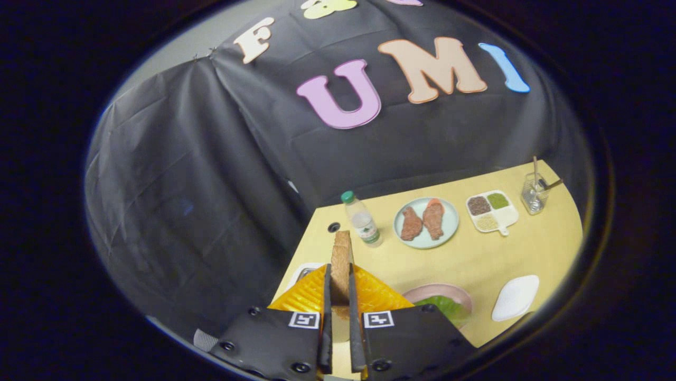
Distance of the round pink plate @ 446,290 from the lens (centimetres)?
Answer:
It's 27.8 centimetres away.
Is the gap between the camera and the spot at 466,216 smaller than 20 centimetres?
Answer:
no
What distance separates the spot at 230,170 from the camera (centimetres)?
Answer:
I'd estimate 65.9 centimetres.
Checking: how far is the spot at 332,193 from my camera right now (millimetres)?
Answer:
About 914 millimetres from the camera.
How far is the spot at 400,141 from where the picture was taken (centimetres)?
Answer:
That's 66.1 centimetres.
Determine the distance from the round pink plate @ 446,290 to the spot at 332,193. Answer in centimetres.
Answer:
About 74.2 centimetres.
